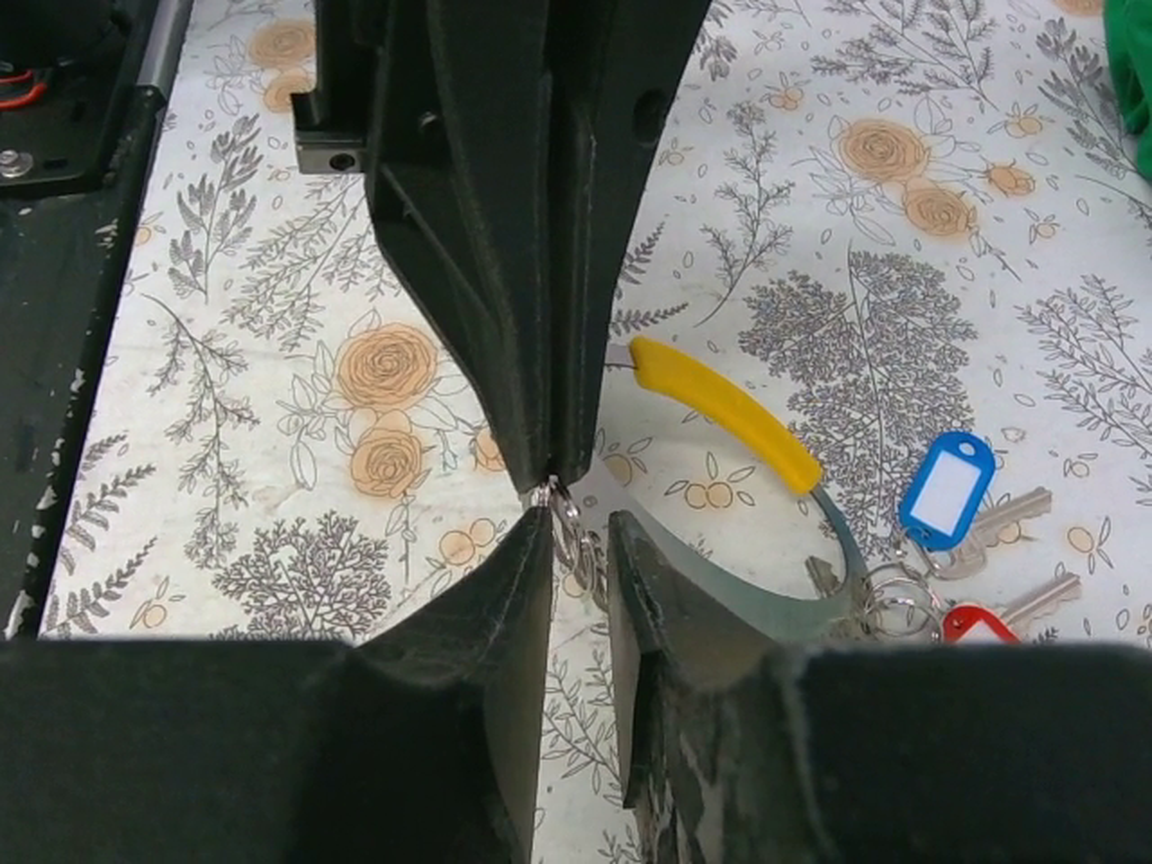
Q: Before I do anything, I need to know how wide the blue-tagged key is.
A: approximately 22 millimetres
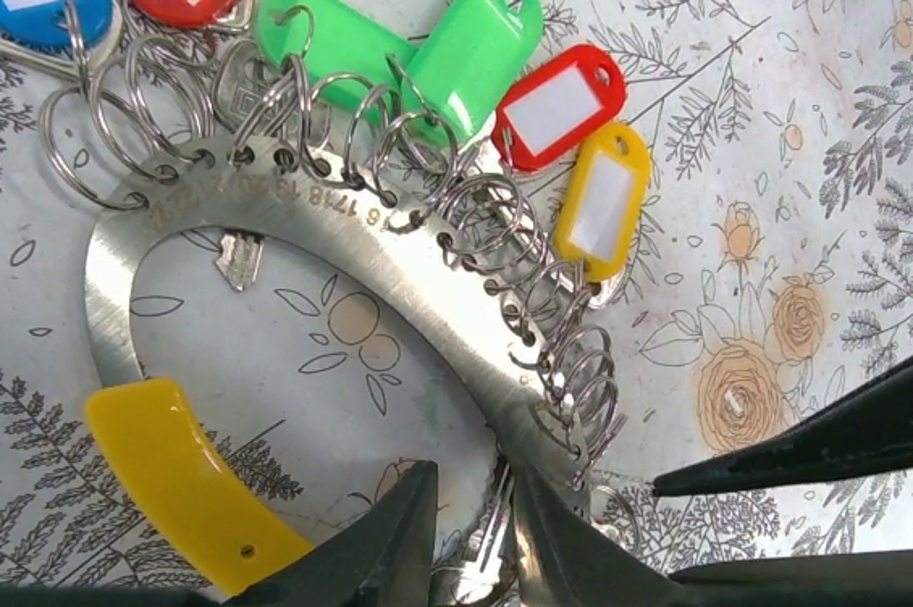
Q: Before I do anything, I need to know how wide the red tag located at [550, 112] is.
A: approximately 22 millimetres
